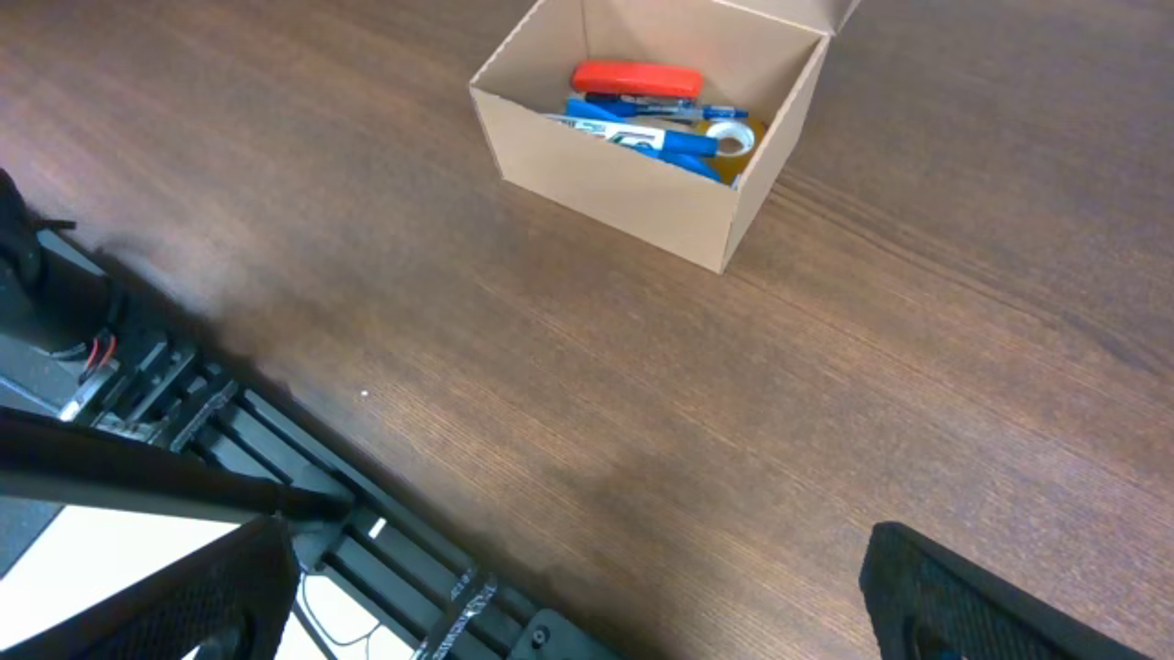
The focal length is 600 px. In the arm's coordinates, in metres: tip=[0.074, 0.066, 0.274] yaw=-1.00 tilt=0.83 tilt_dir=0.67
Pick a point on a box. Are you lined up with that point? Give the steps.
Box: at (753, 43)
Spot straight below the gripper: (633, 570)
Gap right in the picture ≈ 0.094 m
Gap up in the picture ≈ 0.333 m
Picture right, in the arm's axes = (cos(yaw), sin(yaw)) = (cos(-1.00), sin(-1.00)) = (0.540, -0.841)
Picture up, in the arm's axes = (-sin(yaw), cos(yaw)) = (0.841, 0.540)
Move = gap right * picture right + gap up * picture up = 0.094 * (0.540, -0.841) + 0.333 * (0.841, 0.540) = (0.331, 0.101) m
Target = tip + move = (0.074, 0.066) + (0.331, 0.101) = (0.405, 0.167) m
Length of the move = sqrt(0.331^2 + 0.101^2) = 0.346 m
Lined up (within 0.02 m)? 0.346 >= 0.02, so no
